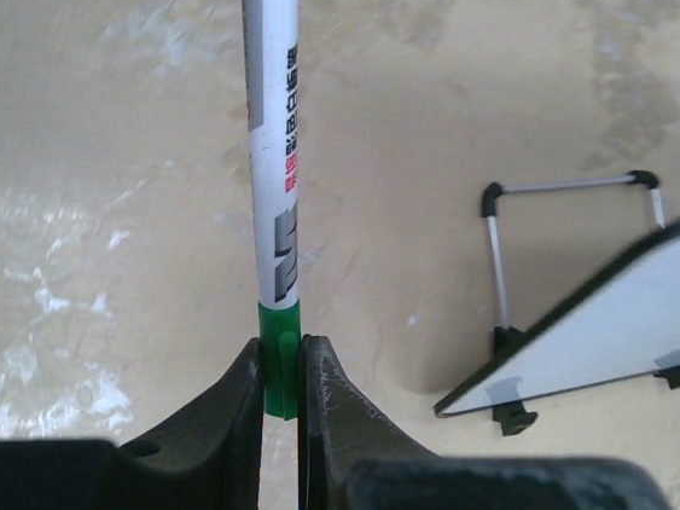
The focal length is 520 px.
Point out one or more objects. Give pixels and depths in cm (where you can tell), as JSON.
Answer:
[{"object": "wire stand", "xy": [574, 187]}, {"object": "white marker", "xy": [272, 146], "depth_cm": 10.4}]

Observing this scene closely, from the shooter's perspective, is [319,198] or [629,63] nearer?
[319,198]

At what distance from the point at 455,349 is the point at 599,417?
0.14 meters

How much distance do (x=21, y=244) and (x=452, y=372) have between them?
0.28 meters

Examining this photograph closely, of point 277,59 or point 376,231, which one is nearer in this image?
point 277,59

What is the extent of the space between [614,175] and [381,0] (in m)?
0.23

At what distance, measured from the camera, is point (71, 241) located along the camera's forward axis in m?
0.28

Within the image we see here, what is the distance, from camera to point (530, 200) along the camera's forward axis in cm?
38.3

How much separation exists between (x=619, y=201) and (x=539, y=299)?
0.11 m

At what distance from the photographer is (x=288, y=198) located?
0.11 m

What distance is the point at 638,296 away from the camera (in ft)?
0.70

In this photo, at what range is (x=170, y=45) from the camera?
11.58 inches

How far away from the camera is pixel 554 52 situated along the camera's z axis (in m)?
0.39

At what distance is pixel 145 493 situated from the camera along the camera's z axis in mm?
43

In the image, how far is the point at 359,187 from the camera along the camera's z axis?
336mm

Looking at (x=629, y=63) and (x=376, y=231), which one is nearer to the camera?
(x=376, y=231)

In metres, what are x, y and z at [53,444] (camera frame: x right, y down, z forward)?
(-0.019, 0.013, 0.034)

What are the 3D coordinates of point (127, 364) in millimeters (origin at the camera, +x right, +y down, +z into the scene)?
(-120, 62, 287)
